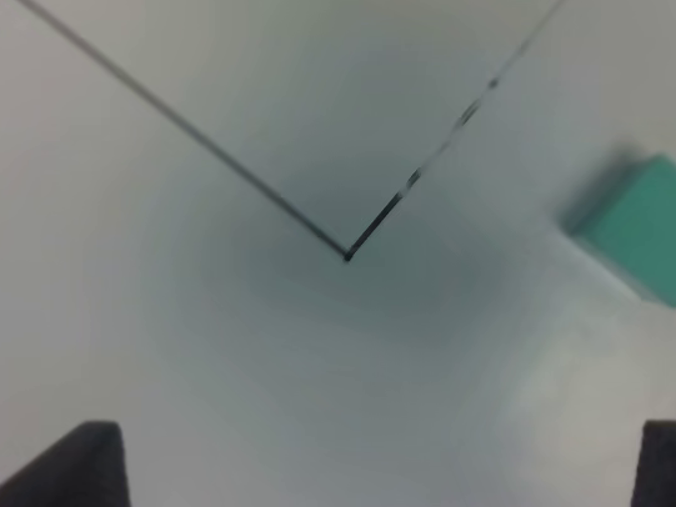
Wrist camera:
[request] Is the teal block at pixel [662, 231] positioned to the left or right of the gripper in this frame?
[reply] Right.
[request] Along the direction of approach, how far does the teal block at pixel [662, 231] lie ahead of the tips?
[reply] 14.9 centimeters.
